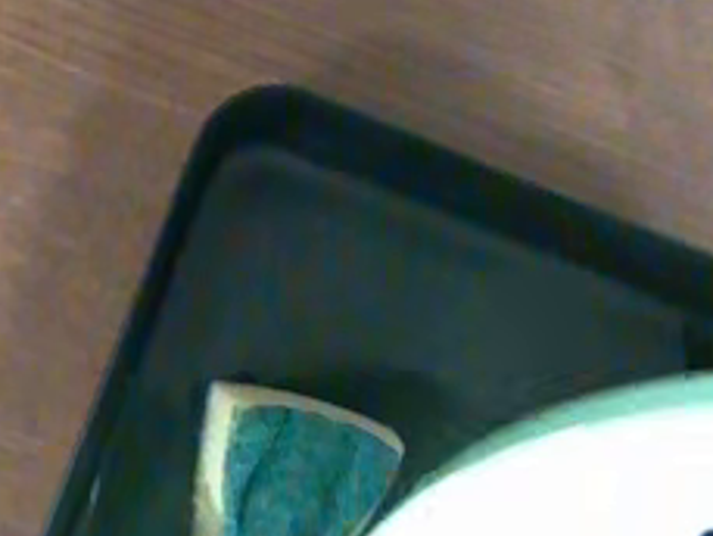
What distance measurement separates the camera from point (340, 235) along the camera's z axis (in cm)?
31.9

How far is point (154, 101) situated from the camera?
1.028 feet

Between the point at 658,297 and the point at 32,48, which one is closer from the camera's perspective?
the point at 32,48

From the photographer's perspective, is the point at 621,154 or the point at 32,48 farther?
the point at 621,154

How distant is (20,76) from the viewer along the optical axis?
0.998ft

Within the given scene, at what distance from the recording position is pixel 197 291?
306 millimetres

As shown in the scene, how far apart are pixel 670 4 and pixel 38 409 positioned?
0.247 m

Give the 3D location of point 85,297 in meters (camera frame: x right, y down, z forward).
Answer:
(-0.084, 0.009, 0.303)

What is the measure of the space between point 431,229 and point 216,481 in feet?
0.342

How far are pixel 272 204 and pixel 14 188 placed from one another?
80 millimetres

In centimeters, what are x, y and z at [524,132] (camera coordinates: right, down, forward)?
(5.3, -4.4, 34.1)

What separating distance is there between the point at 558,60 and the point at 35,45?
171mm

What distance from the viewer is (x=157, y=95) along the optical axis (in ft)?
1.029

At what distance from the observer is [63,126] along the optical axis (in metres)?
0.306

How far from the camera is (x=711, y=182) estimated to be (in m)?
0.354

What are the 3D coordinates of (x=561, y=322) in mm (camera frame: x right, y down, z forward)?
(62, 17, 331)

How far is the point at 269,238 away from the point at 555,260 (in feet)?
0.297

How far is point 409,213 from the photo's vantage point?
0.324 meters

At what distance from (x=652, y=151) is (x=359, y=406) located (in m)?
0.130

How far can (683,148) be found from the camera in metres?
0.353
